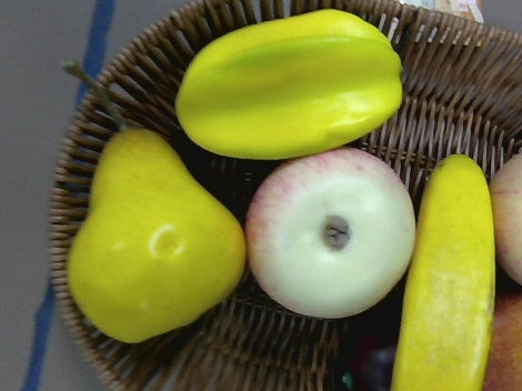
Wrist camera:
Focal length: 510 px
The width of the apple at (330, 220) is 0.075 m.
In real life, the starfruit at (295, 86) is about 0.101 m long.
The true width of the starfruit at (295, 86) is 0.063 m.
